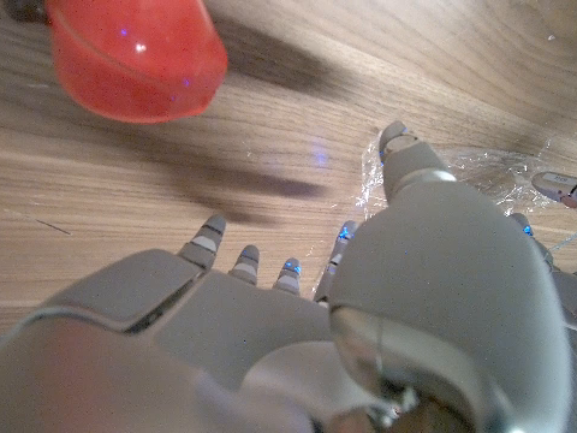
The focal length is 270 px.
**Question:** Compare the depth of the wrap at pixel 485,168 and the spot at 0,316. Which is farther?
**Answer:** The spot at 0,316

**Question:** Let me check the distance from the spot at 0,316 to the wrap at pixel 485,168.
**Answer:** ~49.5 centimeters

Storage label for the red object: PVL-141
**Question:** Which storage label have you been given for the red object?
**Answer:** PVL-141

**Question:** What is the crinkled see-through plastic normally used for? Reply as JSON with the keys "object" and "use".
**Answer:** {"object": "clear plastic wrap", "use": "covering or packaging things"}

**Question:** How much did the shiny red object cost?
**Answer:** I can't tell its price from the photo.

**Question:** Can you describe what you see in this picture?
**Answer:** Grey robotic fingers and hand parts are over a wood-grain surface, with a shiny red object at the upper left and some crinkled clear plastic at the right.

**Question:** Could you estimate how far the spot at 374,166 is from the camera?
**Answer:** ~21.2 centimeters

